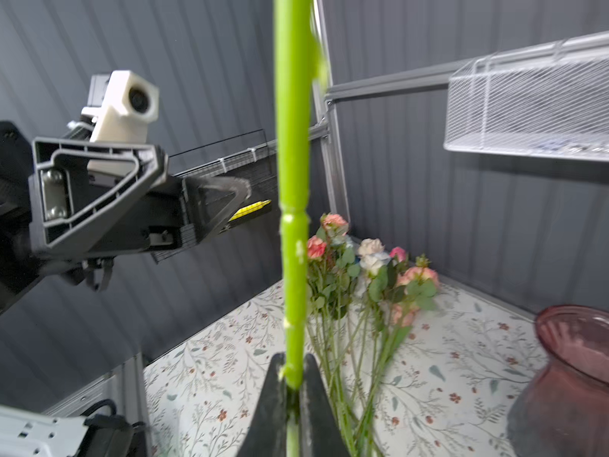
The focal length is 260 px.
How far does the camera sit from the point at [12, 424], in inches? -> 12.4 in
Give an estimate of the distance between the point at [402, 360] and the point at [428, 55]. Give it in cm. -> 58.1 cm
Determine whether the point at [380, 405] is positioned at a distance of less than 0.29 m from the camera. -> no
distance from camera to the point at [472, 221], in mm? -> 599 mm
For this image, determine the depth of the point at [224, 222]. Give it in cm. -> 24.4 cm
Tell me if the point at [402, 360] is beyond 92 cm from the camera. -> no
